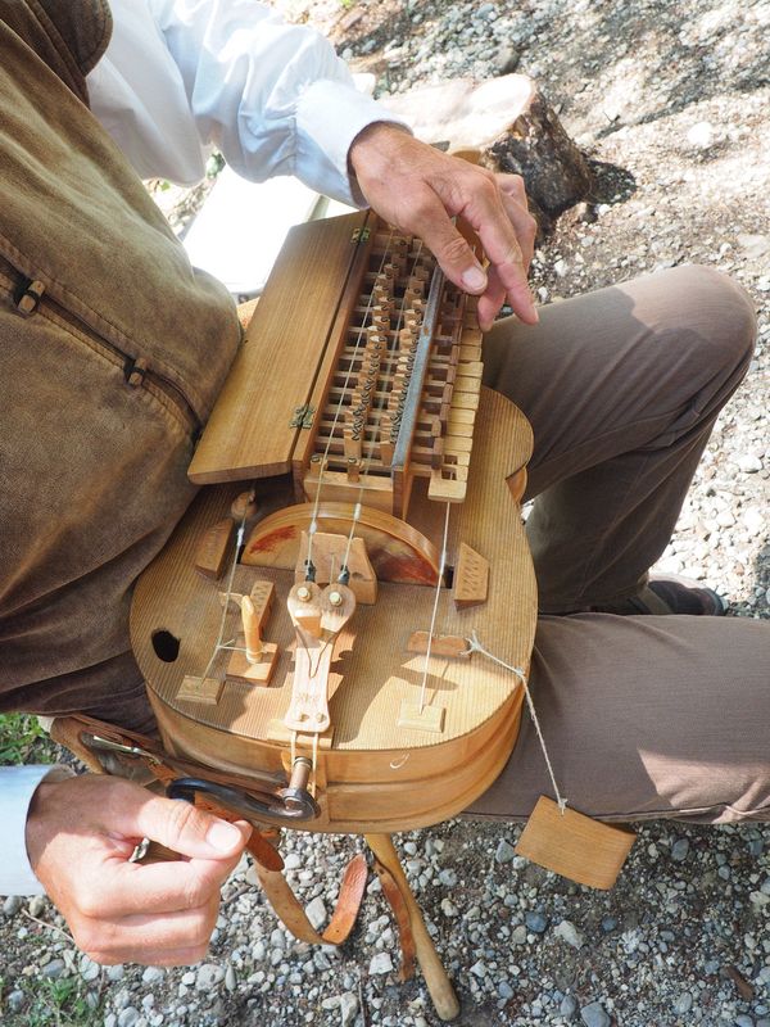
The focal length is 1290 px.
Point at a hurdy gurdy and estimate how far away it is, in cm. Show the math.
Position in the image: (347, 551)
Edge pixels: (321, 828), (377, 222)
Span in the image = √((377 - 321)² + (828 - 222)²) = 609 px
Actual span ≈ 43.6 cm
Distance = focal length × actual span / span in the image = 1290 × 43.6 / 609 = 92.4 cm
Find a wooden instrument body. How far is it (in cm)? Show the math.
Position in the image: (362, 659)
Edge pixels: (158, 720), (535, 589)
Span in the image = √((535 - 158)² + (720 - 589)²) = 399 px
Actual span ≈ 28.0 cm
Distance = focal length × actual span / span in the image = 1290 × 28.0 / 399 = 90.5 cm
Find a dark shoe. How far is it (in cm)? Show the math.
Position in the image: (670, 600)
Edge pixels: (592, 607), (721, 597)
Span in the image = √((721 - 592)² + (607 - 597)²) = 129 px
Actual span ≈ 13.9 cm
Distance = focal length × actual span / span in the image = 1290 × 13.9 / 129 = 139.0 cm
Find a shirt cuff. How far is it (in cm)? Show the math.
Position in the image: (336, 132)
Edge pixels: (334, 81), (338, 199)
Span in the image = √((338 - 334)² + (199 - 81)²) = 118 px
Actual span ≈ 9.9 cm
Distance = focal length × actual span / span in the image = 1290 × 9.9 / 118 = 108.2 cm
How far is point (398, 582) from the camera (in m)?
0.939
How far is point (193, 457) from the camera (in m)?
0.957
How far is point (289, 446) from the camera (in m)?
0.929
